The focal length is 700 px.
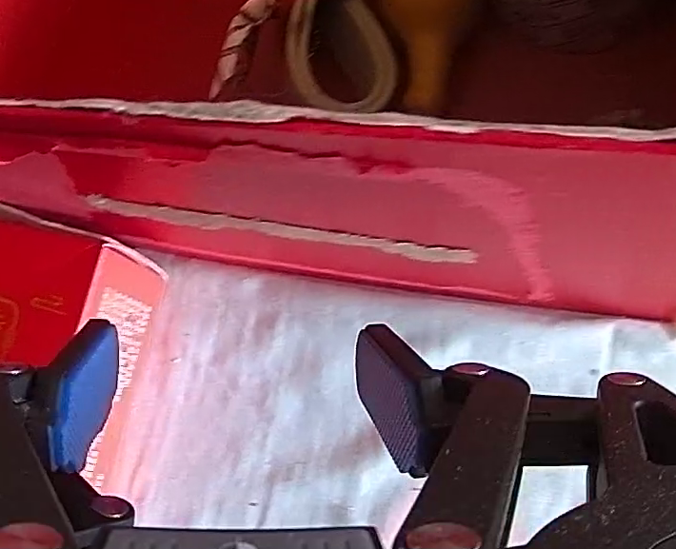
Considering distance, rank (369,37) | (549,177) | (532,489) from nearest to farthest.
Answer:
1. (549,177)
2. (532,489)
3. (369,37)

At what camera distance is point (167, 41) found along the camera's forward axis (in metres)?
0.30

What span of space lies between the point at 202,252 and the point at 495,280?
105mm

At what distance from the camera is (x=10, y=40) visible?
0.943ft

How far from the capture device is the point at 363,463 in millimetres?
233

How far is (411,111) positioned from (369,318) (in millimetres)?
71

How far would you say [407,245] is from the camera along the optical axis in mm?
182

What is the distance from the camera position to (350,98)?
243 mm

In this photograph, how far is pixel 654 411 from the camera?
86 mm

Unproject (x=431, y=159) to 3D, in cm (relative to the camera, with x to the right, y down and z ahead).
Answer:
(1.7, -2.1, 12.7)

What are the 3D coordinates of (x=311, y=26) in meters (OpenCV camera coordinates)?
(-0.008, -0.087, 0.240)

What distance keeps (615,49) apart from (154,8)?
0.692 ft

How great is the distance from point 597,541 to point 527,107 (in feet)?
0.67

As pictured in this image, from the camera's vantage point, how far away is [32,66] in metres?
0.30

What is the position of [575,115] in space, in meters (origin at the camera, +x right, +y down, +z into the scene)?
(0.085, -0.053, 0.236)

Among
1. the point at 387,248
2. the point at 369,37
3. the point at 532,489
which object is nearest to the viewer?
the point at 387,248

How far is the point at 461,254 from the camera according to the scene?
182 mm

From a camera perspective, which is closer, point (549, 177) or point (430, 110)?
point (549, 177)

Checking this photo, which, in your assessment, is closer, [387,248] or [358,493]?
[387,248]

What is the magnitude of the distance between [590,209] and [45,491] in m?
0.11

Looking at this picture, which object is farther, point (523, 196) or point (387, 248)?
point (387, 248)

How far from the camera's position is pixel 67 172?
183 mm

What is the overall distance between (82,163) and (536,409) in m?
0.13
